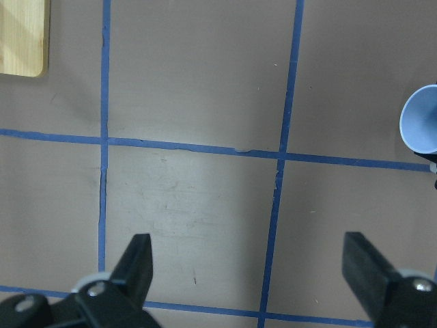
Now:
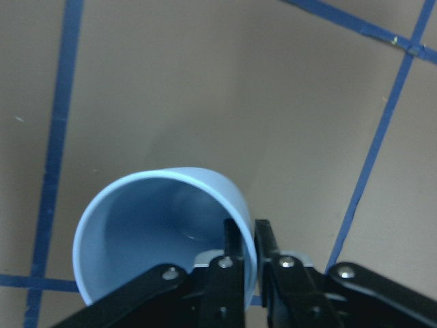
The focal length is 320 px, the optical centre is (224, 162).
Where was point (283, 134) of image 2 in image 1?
[419, 53]
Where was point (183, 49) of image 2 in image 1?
[354, 13]
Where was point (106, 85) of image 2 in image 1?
[315, 40]
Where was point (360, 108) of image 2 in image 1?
out of view
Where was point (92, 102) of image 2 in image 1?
[309, 50]
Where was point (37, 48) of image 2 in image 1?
[283, 27]
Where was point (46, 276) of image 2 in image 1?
[287, 151]
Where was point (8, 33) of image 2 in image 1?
[270, 22]
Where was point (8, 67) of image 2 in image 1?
[270, 39]
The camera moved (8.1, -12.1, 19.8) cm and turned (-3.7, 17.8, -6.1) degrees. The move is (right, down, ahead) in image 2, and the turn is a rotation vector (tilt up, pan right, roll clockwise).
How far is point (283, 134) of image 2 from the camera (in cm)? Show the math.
In image 1: (419, 53)
Lens distortion: small
With the camera's turn undone = (419, 53) rotated by (3.7, -17.8, 6.1) degrees = (314, 59)
Parallax in y = 59 - 134 = -75 px
Pixels from centre = 59 - 162 = -103 px
Depth = (focal length * move down - pixels from centre * move ahead) / parallax = (320 * (-12.1) - (-103) * 19.8) / (-75) = (-3872 - (-2039.4)) / (-75) = -1832.6 / (-75) = 24.4 cm
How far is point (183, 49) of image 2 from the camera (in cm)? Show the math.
In image 1: (354, 13)
Lens distortion: small
With the camera's turn undone = (354, 13) rotated by (3.7, -17.8, 6.1) degrees = (265, 9)
Parallax in x = 265 - 183 = 82 px
Pixels from centre = 265 - 224 = 41 px
Depth = (focal length * move right - pixels from centre * move ahead) / parallax = (320 * 8.1 - 41 * 19.8) / 82 = (2592 - 811.8) / 82 = 1780.2 / 82 = 21.7 cm
